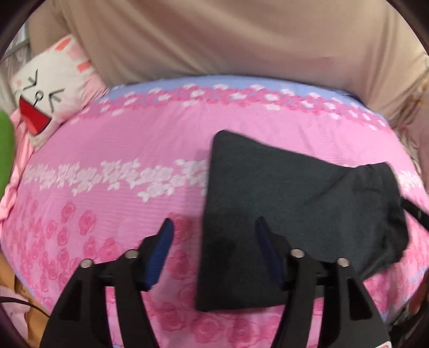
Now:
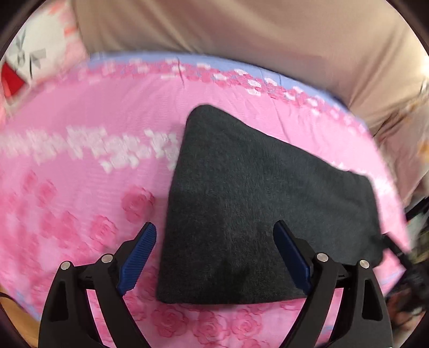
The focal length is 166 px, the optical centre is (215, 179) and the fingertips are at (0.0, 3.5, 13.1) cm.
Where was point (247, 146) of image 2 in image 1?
[265, 165]
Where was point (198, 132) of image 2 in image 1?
[220, 158]
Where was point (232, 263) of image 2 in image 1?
[259, 272]
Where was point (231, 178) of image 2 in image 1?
[251, 198]
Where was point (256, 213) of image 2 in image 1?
[276, 227]
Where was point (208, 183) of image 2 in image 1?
[231, 204]
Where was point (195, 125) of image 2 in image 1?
[216, 151]
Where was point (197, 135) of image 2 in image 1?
[219, 161]
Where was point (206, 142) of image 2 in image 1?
[227, 167]
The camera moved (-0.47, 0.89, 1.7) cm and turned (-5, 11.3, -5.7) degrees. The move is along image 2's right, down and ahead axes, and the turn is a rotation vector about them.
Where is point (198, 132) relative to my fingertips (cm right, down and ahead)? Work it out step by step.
Match in image 1: (220, 158)
Lens distortion: too large to triangulate
Depth ≈ 17.3 cm
Right of the camera ≈ -1.8 cm
Down from the camera ≈ -5.1 cm
Offset = (right, down, depth) − fingertips = (-1.8, -5.1, 17.3) − (0.0, 3.5, 13.1) = (-1.8, -8.6, 4.2) cm
Between the fingers? no
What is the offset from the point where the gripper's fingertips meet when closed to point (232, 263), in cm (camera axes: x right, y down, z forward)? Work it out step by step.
Match in image 1: (259, 272)
Lens distortion: too large to triangulate
Depth ≈ 11.7 cm
Right of the camera ≈ 1.3 cm
Down from the camera ≈ 6.5 cm
Offset = (right, down, depth) − fingertips = (1.3, 6.5, 11.7) − (0.0, 3.5, 13.1) = (1.3, 3.0, -1.4) cm
Between the fingers? no
